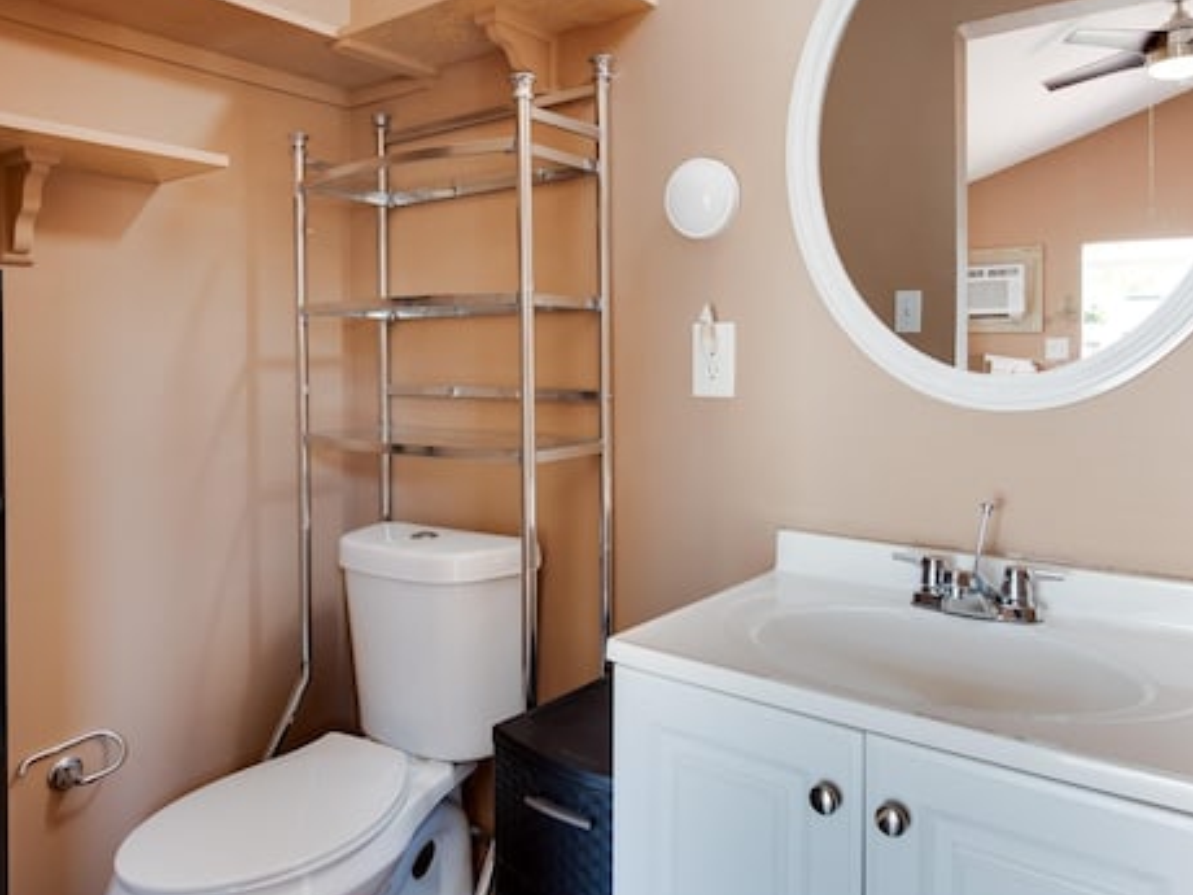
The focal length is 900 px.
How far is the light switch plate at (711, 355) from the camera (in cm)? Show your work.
Opposite edges: (715, 321), (714, 398)
Real size: about 13.7 cm
Size in the image = sqrt((715 - 714)^2 + (398 - 321)^2) = 77 px
Distance = focal length * real size / size in the image = 900 * 13.7 / 77 = 160.1 cm
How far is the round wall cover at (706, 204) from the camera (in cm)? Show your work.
Opposite edges: (702, 157), (702, 240)
Real size: about 14.6 cm
Size in the image = 240 - 157 = 83 px
Distance = focal length * real size / size in the image = 900 * 14.6 / 83 = 158.3 cm
